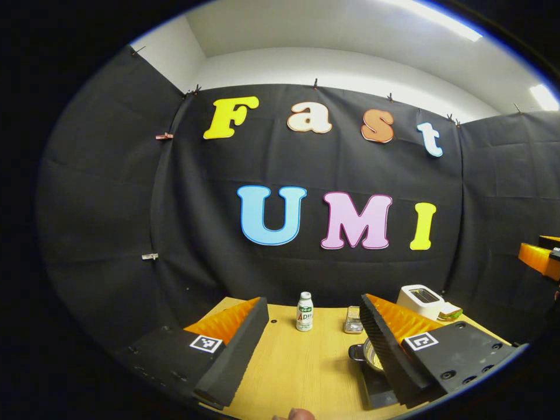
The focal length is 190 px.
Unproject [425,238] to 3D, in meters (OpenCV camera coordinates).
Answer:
(0.773, 0.178, 0.768)

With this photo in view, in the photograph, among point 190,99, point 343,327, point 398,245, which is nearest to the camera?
point 343,327

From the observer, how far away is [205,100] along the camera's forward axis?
933 millimetres

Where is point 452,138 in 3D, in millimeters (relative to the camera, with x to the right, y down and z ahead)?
(1113, -567, 749)

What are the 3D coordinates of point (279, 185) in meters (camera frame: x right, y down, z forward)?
(-0.006, -0.130, 0.881)

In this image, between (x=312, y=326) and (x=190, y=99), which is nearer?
(x=312, y=326)

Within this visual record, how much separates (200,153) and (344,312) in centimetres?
116.6

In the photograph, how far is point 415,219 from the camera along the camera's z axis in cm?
78.1

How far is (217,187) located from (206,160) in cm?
18.8

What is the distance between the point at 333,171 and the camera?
851 mm

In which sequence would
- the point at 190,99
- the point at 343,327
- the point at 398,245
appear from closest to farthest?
the point at 343,327 → the point at 398,245 → the point at 190,99

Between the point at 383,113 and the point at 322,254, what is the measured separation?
37.96 inches

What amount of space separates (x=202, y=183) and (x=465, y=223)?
153.4 cm

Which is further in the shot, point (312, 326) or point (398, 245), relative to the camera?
point (398, 245)

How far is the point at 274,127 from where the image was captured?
34.66 inches

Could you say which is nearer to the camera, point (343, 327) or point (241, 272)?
point (343, 327)

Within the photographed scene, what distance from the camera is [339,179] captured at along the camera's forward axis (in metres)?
0.849

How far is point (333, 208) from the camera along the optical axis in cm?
85.2

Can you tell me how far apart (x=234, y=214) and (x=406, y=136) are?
3.490 feet

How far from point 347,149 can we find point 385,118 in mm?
366

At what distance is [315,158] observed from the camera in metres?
0.860

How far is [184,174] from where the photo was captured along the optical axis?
0.897 meters

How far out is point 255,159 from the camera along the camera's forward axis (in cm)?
88.9
